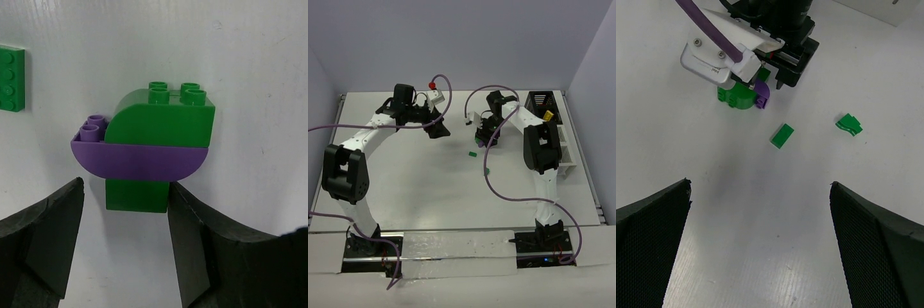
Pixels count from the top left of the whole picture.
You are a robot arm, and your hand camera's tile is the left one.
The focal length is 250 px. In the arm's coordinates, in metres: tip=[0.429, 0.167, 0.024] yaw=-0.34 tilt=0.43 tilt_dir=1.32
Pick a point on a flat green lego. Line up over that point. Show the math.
Flat green lego: at (4, 78)
Going straight down, the gripper lands at: (124, 183)
Error right in the picture ≈ -0.059 m
Error up in the picture ≈ 0.061 m
Picture right, in the arm's axes = (cos(yaw), sin(yaw)) = (cos(-0.34), sin(-0.34)) = (0.943, -0.333)
Picture up, in the arm's axes = (-sin(yaw), cos(yaw)) = (0.333, 0.943)
Move = error right × picture right + error up × picture up = -0.059 × (0.943, -0.333) + 0.061 × (0.333, 0.943) = (-0.035, 0.077) m
Target = tip + move = (0.429, 0.167) + (-0.035, 0.077) = (0.394, 0.244) m
Distance to move = √((-0.035)² + 0.077²) = 0.085 m
Lined up to begin with (within 0.02 m)? 0.085 ≥ 0.02, so no
